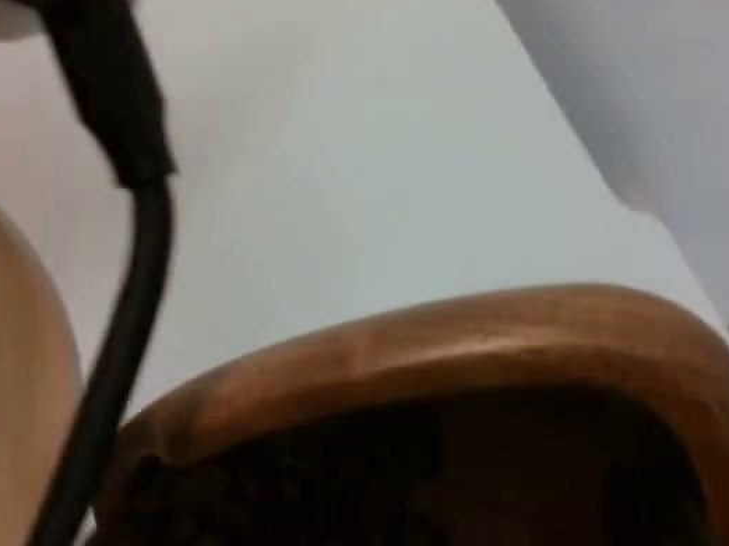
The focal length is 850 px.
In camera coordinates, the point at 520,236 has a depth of 0.509 meters.
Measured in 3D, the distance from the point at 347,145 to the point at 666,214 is 0.277 meters.
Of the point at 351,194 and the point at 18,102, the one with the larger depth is the point at 351,194.
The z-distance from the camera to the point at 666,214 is 0.598 meters.
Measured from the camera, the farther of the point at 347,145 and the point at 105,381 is the point at 347,145.
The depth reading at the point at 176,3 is 0.382 meters.
